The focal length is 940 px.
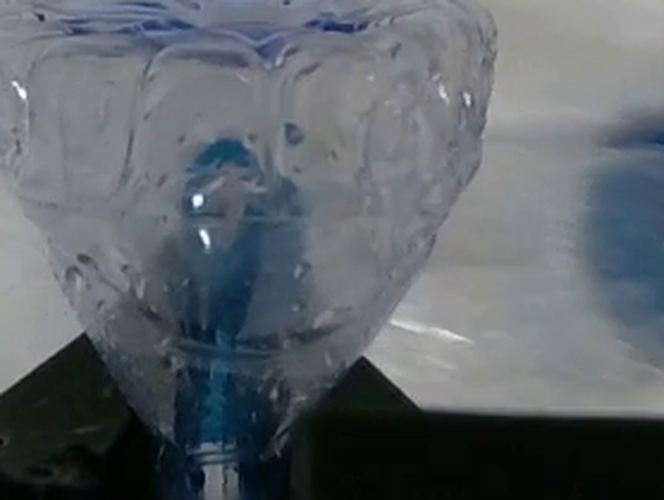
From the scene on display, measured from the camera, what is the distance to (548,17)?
243 millimetres

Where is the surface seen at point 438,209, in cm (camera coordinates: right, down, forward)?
(2.8, -1.1, 25.6)

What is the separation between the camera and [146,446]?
0.241 ft

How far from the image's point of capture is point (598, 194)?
26.6 centimetres

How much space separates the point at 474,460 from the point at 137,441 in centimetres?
4.6

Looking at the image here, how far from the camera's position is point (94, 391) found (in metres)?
0.087

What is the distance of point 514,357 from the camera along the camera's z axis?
286 mm

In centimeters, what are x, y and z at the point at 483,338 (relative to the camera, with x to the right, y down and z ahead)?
(4.4, 2.5, 28.0)

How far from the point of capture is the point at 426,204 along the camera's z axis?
0.252 meters

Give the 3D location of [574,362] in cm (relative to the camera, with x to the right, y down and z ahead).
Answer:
(7.3, 3.3, 29.4)

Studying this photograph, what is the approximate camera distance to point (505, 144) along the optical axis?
0.836 feet

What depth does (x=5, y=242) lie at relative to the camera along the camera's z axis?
0.227m

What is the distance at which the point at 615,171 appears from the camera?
257 millimetres
